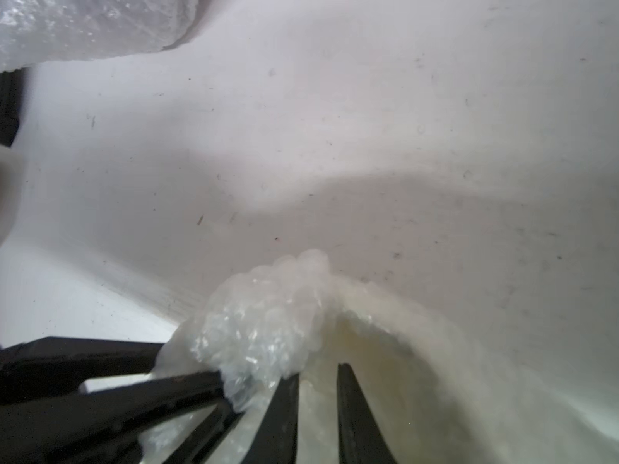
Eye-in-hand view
Sideways distance, fingertips to the bubble wrap at (37, 37)? Measure in m. Return JSON. Count right as positive.
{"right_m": -0.165}

How far forward of the tool tip is the bubble wrap at (37, 37), along the tool axis? Measure in m. Return JSON.
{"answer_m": 0.118}

